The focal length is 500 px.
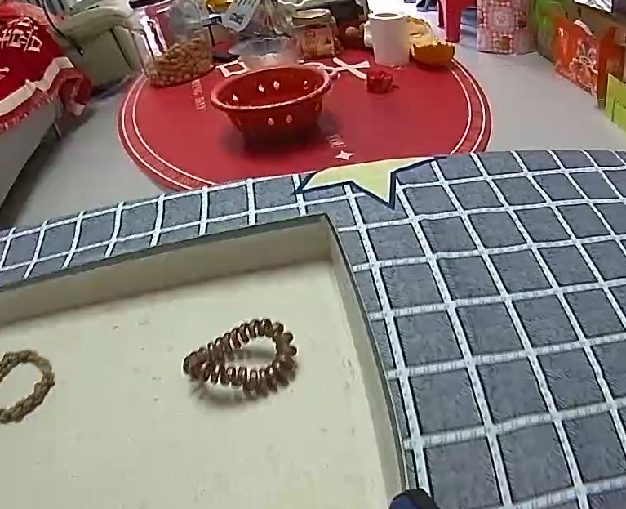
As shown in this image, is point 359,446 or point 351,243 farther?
point 351,243

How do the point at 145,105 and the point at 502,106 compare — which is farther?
the point at 502,106

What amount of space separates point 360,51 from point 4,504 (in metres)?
1.048

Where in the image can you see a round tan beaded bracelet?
(17,385)

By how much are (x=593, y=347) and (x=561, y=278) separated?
2.29 inches

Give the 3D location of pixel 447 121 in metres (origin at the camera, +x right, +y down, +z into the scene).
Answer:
(0.215, -0.208, 0.744)

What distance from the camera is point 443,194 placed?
38.7 cm

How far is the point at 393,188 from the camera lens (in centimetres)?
39.9

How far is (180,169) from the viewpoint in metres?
0.721

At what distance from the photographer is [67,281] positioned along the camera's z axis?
31.5 centimetres

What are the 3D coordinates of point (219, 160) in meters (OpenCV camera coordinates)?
(-0.130, -0.139, 0.723)

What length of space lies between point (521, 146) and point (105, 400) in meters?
1.597

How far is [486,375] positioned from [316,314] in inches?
4.20

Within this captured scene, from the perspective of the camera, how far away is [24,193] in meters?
1.721

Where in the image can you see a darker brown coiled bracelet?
(241,359)

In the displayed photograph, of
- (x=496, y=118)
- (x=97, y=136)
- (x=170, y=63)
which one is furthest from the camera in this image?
(x=97, y=136)

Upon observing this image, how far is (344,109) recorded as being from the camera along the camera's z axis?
804mm

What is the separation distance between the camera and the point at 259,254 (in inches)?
12.88

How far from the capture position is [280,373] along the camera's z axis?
0.857ft
